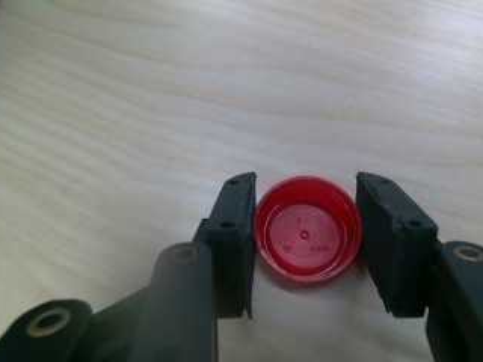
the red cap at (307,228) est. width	1.2 in
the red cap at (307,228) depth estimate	3.6 in
